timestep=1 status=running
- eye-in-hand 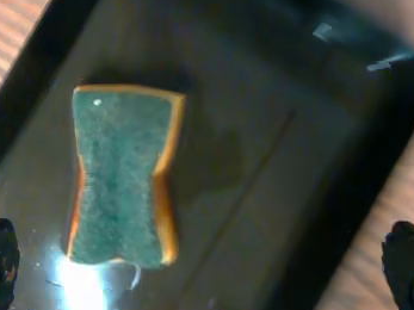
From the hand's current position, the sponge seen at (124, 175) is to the left.
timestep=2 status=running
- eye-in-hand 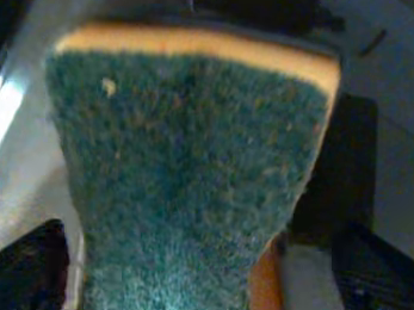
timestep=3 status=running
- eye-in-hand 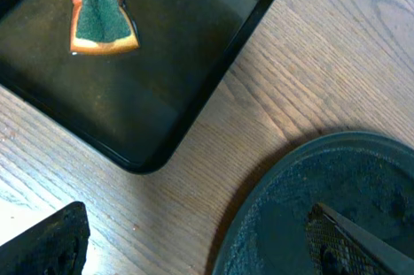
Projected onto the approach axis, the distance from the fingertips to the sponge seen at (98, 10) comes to 183 mm.
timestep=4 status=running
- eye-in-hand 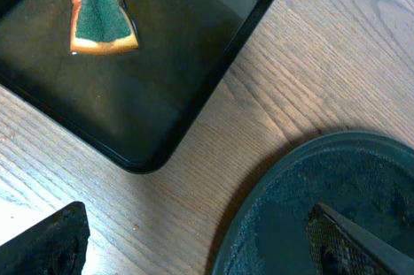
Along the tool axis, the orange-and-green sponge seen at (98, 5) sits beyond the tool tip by 185 mm.
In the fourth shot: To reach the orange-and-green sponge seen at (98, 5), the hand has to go left.
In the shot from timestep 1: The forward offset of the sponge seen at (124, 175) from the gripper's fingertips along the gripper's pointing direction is 87 mm.
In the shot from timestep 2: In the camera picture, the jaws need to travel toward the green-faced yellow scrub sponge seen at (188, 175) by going up.
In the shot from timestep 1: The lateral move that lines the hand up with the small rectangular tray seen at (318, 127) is 69 mm right.
